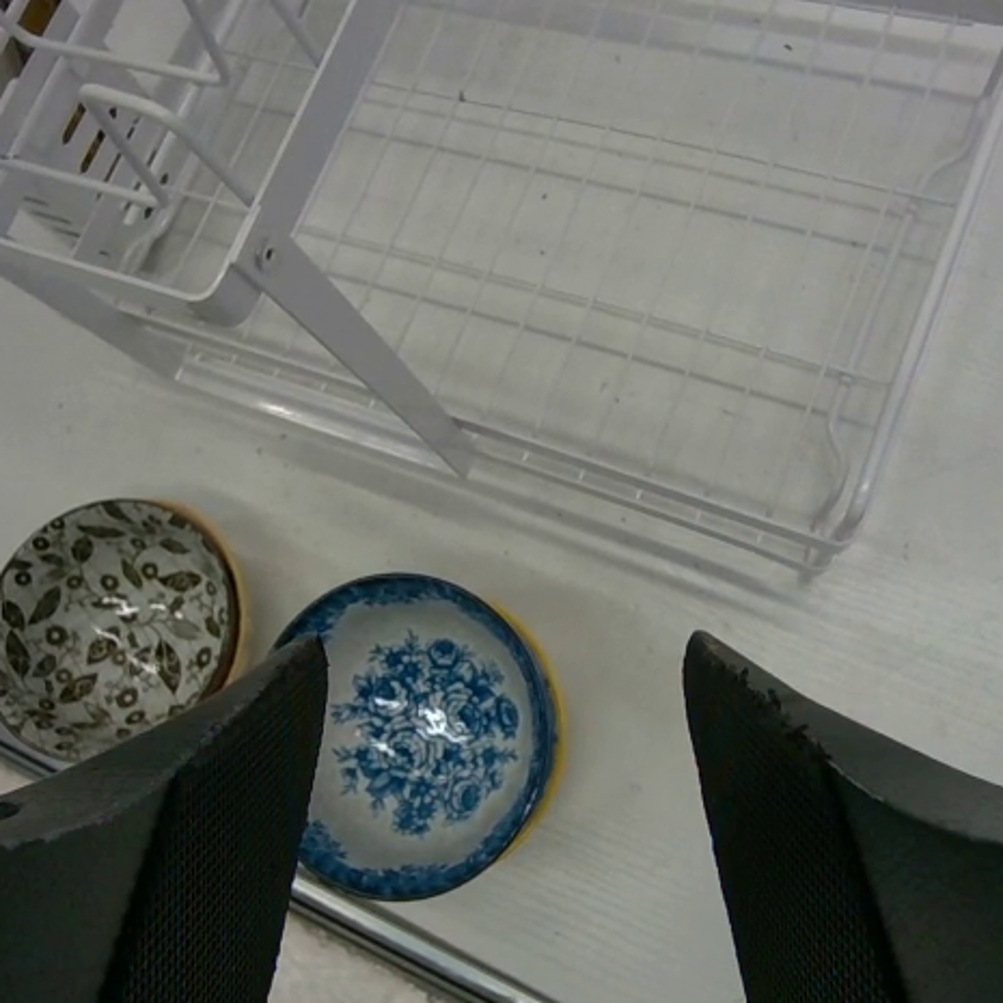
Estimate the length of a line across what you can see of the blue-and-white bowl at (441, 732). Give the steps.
Physical size ~ 11.6 cm
Edges: (408, 574), (439, 892)
Apparent size = sqrt((439 - 408)**2 + (892 - 574)**2) = 320 px
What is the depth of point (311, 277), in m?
0.196
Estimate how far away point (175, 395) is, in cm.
47.0
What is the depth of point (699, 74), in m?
0.441
